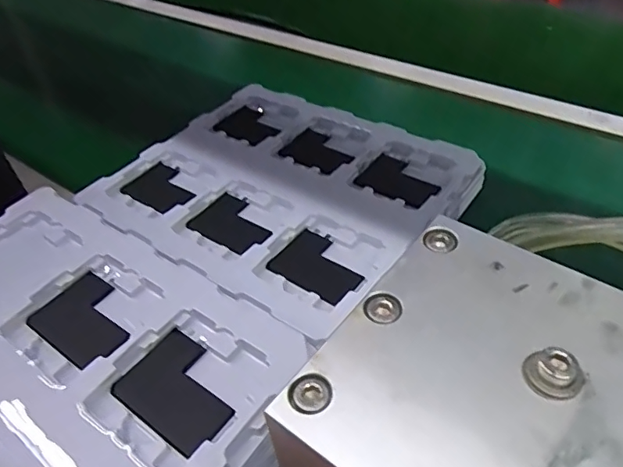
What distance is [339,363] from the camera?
0.124 m

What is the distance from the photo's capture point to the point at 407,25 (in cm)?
98.5

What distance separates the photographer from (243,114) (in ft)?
2.035

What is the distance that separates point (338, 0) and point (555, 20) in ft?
1.251

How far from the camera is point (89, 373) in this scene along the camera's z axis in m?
0.331

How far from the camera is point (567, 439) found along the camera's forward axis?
108mm

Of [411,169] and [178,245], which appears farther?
[411,169]

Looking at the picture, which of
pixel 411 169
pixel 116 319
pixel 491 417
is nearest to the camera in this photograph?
pixel 491 417

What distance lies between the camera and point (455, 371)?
0.124 meters

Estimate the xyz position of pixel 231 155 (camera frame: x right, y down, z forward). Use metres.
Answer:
(-0.087, -0.085, 0.563)

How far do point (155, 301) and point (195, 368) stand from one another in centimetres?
6.3

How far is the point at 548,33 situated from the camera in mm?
809

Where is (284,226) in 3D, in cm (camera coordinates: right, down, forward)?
(-2.4, -0.7, 46.3)

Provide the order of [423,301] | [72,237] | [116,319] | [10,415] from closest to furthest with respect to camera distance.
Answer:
[423,301]
[10,415]
[116,319]
[72,237]

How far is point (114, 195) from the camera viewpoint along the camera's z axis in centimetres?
53.1

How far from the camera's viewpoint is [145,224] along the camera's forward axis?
0.483 meters

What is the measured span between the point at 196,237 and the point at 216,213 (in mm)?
43

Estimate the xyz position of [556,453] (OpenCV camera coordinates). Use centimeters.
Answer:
(5.0, 4.5, 10.6)

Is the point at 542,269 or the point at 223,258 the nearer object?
the point at 542,269

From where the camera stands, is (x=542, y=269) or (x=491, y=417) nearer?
(x=491, y=417)

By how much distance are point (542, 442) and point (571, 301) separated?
41 mm

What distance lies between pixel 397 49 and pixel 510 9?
0.225m

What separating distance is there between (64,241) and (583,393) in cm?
41.2
